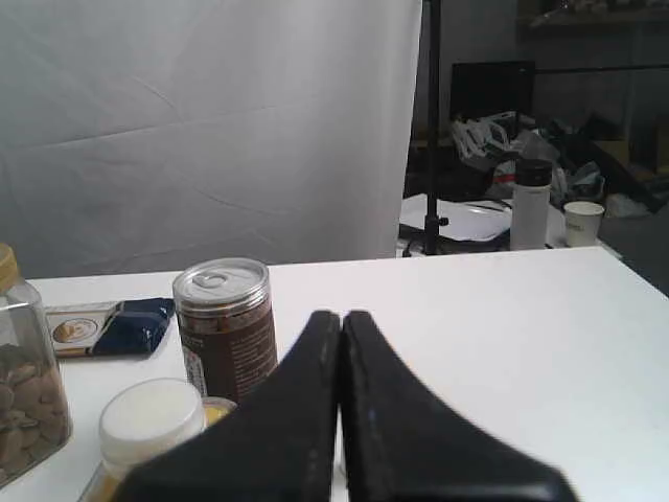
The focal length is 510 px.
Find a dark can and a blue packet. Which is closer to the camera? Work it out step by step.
Dark can: pixel (224, 328), depth ≈ 37.8 cm
Blue packet: pixel (115, 323), depth ≈ 54.7 cm
Comparison: 37.8 < 54.7
Closer: dark can
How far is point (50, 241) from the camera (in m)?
1.054
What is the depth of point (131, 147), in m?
1.006
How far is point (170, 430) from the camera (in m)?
0.199
